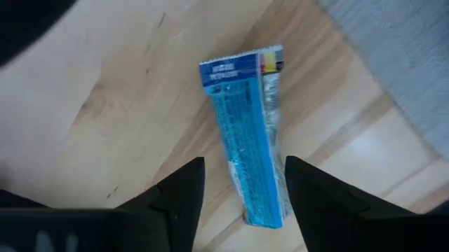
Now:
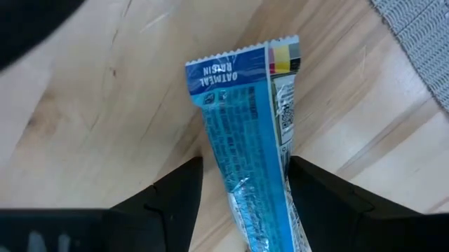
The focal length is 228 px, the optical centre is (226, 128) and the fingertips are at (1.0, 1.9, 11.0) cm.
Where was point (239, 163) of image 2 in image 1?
[238, 137]
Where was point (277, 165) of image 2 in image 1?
[266, 139]
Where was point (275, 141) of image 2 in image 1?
[263, 121]
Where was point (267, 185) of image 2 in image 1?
[258, 154]
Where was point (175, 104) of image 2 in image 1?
[191, 92]
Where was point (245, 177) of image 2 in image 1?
[242, 148]
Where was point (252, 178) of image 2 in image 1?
[248, 149]
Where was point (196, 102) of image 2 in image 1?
[207, 92]
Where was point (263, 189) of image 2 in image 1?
[255, 158]
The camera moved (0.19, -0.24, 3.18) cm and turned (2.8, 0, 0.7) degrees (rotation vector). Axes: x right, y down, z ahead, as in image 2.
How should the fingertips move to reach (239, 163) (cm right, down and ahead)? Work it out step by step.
Match in image 1: (238, 137)
Lens distortion: small, but the shift is too small to rely on once the turn is undone
Depth by eye ≈ 9.8 cm
Right of the camera = (x - centre x) × depth / focal length = (239 - 226) × 9.8 / 228 = 0.6 cm
Down from the camera = (y - centre y) × depth / focal length = (163 - 128) × 9.8 / 228 = 1.5 cm
Offset = (right, down, depth) - fingertips = (0.6, 1.5, 9.8) - (1.0, 1.9, 11.0) = (-0.4, -0.4, -1.2) cm
Is that point where the fingertips would close? yes
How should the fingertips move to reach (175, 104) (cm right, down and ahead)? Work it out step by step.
Match in image 1: (191, 92)
Lens distortion: small
With the camera's turn undone = (191, 92) rotated by (-2.8, 0, -0.7) degrees = (191, 104)
Disparity in x = 191 - 175 = 16 px
Pixels from centre = 191 - 226 = -35 px
Depth = (focal length × move right - pixels from centre × move ahead) / disparity = (228 × 0.19 - (-35) × 3.18) / 16 = (43.32 - (-111.3)) / 16 = 154.62 / 16 = 9.7 cm
Right of the camera = (x - centre x) × depth / focal length = (175 - 226) × 9.7 / 228 = -2.2 cm
Down from the camera = (y - centre y) × depth / focal length = (104 - 128) × 9.7 / 228 = -1.0 cm
Offset = (right, down, depth) - fingertips = (-2.2, -1.0, 9.7) - (1.0, 1.9, 11.0) = (-3.2, -2.9, -1.3) cm
Is that point where the fingertips would close? no
